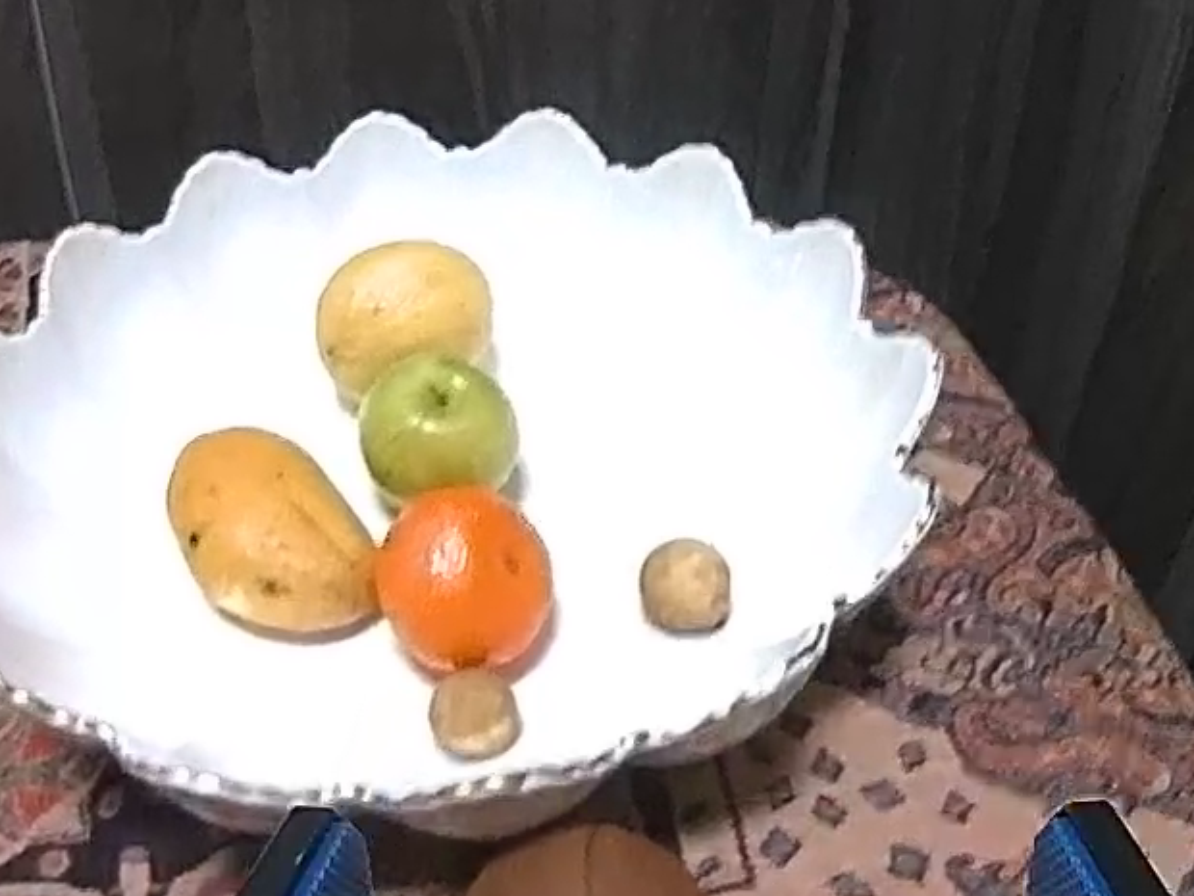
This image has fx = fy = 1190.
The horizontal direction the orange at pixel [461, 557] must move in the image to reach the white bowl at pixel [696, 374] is right.
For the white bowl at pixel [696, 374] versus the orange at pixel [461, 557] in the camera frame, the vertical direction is up.
